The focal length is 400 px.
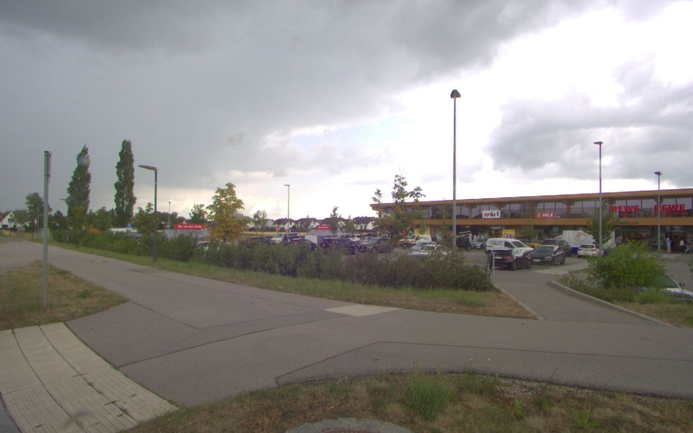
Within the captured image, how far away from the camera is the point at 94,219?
146ft

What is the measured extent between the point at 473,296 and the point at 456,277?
189 centimetres

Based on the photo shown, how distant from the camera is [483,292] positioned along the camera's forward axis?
9.72m

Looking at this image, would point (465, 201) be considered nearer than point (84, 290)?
No

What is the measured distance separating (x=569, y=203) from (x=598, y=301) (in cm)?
6590

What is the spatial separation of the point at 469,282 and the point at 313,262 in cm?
662

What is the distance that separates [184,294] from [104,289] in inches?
79.9

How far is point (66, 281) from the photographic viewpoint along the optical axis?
985 centimetres

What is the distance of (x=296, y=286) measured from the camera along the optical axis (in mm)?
9746

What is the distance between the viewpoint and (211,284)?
1023 centimetres

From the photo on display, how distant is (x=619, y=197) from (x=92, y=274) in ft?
229

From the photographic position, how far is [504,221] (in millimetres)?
65482

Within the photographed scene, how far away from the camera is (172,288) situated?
9334 mm

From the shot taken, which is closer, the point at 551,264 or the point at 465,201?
the point at 551,264

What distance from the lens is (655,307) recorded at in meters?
7.87

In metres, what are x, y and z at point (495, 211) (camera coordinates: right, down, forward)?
(24.45, -0.73, 66.49)

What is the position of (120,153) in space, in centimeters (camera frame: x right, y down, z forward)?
(-4166, -1122, 7205)

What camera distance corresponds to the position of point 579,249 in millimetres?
47410

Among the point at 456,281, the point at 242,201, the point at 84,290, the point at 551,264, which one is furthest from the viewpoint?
the point at 551,264

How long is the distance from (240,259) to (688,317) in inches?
575

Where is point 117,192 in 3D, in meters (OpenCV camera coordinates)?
(-41.87, -4.13, 71.44)

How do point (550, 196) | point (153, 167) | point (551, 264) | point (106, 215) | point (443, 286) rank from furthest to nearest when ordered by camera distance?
point (550, 196) > point (106, 215) > point (551, 264) > point (153, 167) > point (443, 286)

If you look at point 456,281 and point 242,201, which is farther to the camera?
point 242,201
